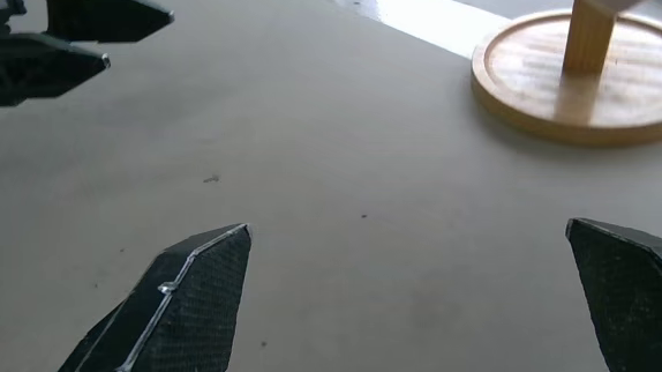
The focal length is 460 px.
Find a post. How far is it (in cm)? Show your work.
Location: (591, 28)
Endpoints: (569, 33), (609, 41)
Apparent size = √((609 − 569)² + (41 − 33)²) = 41 px
Physical size ≈ 2.0 cm
Distance from the camera = focal length × physical size ÷ apparent size = 460 × 2.0 ÷ 41 = 22.4 cm
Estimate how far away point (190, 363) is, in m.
0.070
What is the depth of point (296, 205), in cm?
22.2
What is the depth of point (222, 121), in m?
0.276
